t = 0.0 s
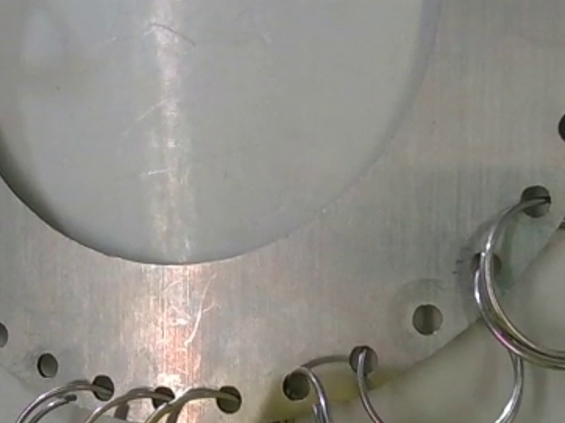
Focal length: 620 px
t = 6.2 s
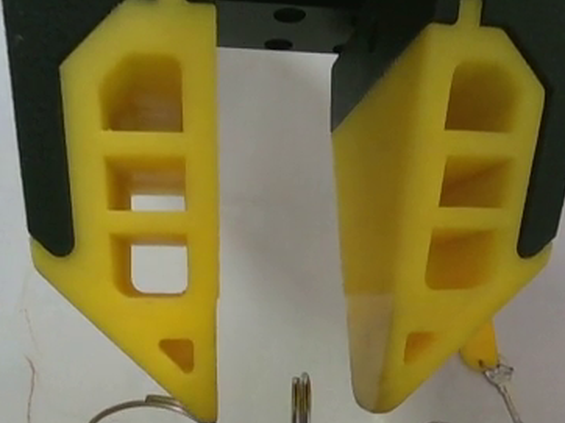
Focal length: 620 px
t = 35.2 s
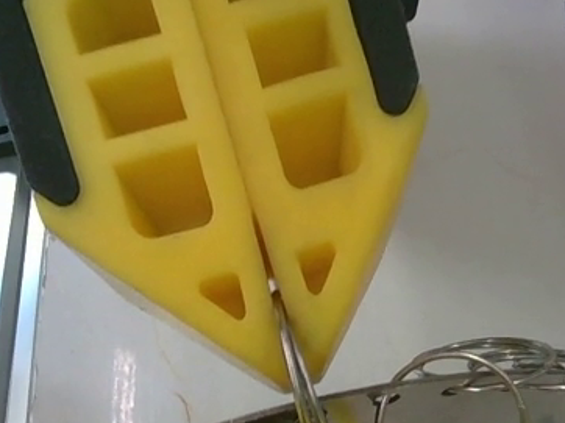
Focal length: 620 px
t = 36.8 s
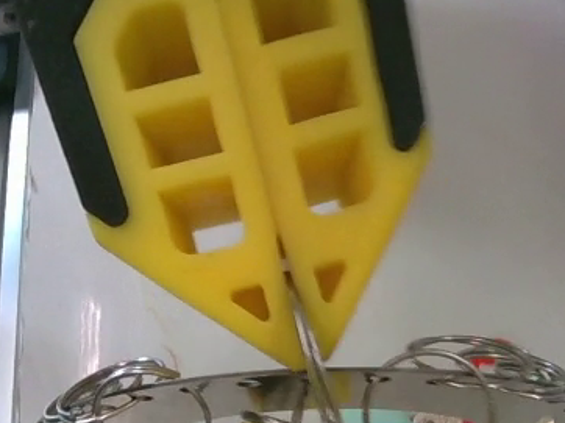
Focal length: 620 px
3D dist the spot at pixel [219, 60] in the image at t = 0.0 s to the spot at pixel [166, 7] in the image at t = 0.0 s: 0.014 m
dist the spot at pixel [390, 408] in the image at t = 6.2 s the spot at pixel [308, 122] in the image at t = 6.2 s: 0.259 m
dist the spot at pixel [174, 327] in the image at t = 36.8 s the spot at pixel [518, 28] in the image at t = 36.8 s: 0.233 m
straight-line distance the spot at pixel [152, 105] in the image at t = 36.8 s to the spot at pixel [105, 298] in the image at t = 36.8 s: 0.195 m
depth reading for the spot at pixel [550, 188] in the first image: 0.089 m
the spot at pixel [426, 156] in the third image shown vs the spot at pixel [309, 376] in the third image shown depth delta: 0.217 m
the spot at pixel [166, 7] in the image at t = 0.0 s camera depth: 0.107 m
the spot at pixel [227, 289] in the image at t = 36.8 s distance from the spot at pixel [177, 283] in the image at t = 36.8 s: 0.007 m
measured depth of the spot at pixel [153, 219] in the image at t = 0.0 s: 0.106 m
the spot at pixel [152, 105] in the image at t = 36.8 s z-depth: 0.086 m
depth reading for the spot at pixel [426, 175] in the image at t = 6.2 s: 0.090 m
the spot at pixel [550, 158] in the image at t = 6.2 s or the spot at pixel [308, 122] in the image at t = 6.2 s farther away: The spot at pixel [308, 122] in the image at t = 6.2 s
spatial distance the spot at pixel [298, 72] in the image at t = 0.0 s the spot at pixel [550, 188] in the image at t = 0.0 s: 0.043 m
